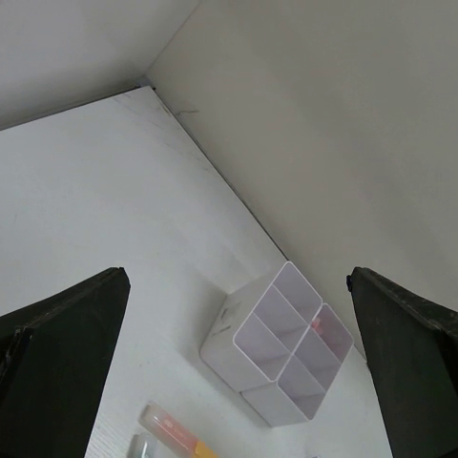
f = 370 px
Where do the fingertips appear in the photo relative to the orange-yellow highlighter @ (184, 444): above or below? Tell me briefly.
In the photo, the fingertips are above the orange-yellow highlighter @ (184, 444).
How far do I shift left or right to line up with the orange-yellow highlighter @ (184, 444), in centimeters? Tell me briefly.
Estimate: 7.8 centimeters to the left.
